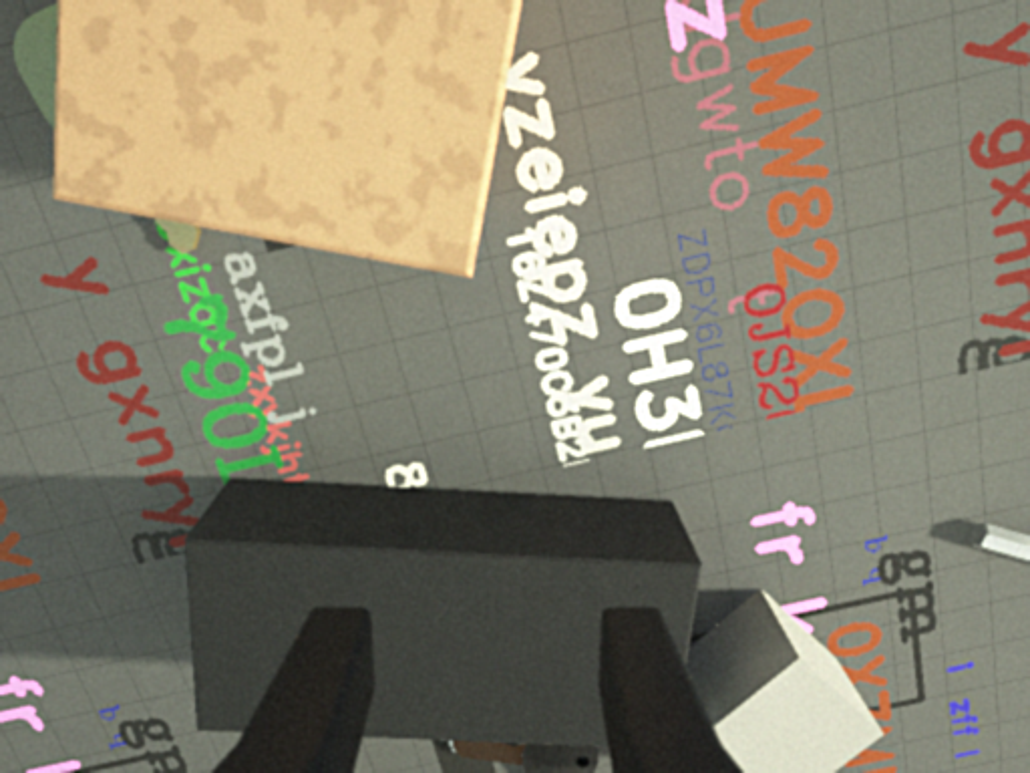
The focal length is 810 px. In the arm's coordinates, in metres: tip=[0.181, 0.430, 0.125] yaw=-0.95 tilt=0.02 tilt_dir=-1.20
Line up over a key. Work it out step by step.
Key: at (534, 755)
Spot straight below the gripper: (491, 401)
Gap right in the image ~ 0.012 m
Gap up in the image ~ -0.103 m
Image right, in the arm's axes = (cos(yaw), sin(yaw)) = (cos(-0.95), sin(-0.95)) = (0.582, -0.813)
Image up, in the arm's axes = (-sin(yaw), cos(yaw)) = (0.813, 0.582)
Move = gap right * image right + gap up * image up = 0.012 * (0.582, -0.813) + (-0.103) * (0.813, 0.582) = (-0.077, -0.070) m
Goal = tip + move = (0.181, 0.430) + (-0.077, -0.070) = (0.104, 0.360) m
Length of the move = sqrt((-0.077)**2 + (-0.070)**2) = 0.104 m
Already lined up (within 0.02 m)? 0.104 >= 0.02, so no
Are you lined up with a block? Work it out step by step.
Block: at (435, 596)
Spot straight below the gripper: (491, 401)
Gap right in the image ~ -0.012 m
Gap up in the image ~ -0.033 m
Image right, in the arm's axes = (cos(yaw), sin(yaw)) = (cos(-0.95), sin(-0.95)) = (0.582, -0.813)
Image up, in the arm's axes = (-sin(yaw), cos(yaw)) = (0.813, 0.582)
Move = gap right * image right + gap up * image up = -0.012 * (0.582, -0.813) + (-0.033) * (0.813, 0.582) = (-0.034, -0.009) m
Goal = tip + move = (0.181, 0.430) + (-0.034, -0.009) = (0.147, 0.421) m
Length of the move = sqrt((-0.034)**2 + (-0.009)**2) = 0.035 m
Lined up (within 0.02 m)? 0.035 >= 0.02, so no
